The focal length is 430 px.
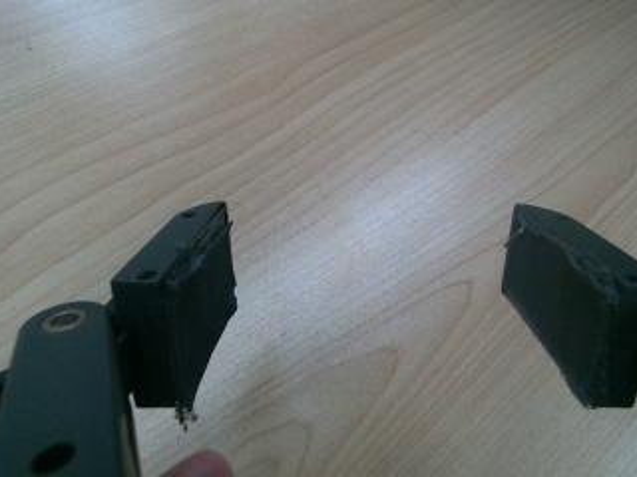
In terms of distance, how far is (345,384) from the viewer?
14.2cm

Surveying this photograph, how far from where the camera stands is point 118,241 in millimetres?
163

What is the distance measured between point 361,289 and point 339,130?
0.075 m

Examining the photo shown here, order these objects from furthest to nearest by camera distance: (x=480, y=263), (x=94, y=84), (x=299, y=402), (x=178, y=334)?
(x=94, y=84)
(x=480, y=263)
(x=299, y=402)
(x=178, y=334)

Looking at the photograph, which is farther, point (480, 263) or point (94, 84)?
point (94, 84)

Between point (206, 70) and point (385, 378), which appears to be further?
point (206, 70)

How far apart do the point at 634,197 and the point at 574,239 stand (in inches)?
5.18

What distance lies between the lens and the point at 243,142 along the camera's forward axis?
0.187m

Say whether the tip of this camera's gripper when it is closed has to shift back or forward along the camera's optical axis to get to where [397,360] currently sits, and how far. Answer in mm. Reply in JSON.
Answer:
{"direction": "forward", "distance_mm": 39}

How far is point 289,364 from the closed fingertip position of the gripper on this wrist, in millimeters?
63

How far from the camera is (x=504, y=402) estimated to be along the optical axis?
141 millimetres

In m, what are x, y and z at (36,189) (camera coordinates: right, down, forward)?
(-0.108, -0.019, 0.172)

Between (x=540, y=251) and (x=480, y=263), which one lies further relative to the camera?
(x=480, y=263)

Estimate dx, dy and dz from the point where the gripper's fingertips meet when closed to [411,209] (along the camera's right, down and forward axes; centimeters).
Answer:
(2.7, -0.7, 6.7)

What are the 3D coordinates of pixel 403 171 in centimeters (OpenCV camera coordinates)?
(3.6, -2.8, 18.3)

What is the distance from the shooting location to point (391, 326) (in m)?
0.152

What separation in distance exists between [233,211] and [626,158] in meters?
0.179

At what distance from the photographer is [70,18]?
21.7 cm

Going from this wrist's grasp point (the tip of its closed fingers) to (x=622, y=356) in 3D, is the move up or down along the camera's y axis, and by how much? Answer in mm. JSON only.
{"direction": "down", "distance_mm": 26}

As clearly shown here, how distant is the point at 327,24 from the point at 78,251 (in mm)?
161

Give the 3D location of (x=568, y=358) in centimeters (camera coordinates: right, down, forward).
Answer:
(5.1, 2.4, 8.4)

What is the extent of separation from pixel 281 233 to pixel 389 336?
56 mm

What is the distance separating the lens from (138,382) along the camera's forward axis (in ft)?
0.262

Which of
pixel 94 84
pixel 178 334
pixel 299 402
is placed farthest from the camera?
pixel 94 84

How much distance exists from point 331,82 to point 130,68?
3.66 inches

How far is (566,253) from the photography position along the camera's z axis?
8.2 centimetres

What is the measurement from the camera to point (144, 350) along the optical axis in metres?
0.078
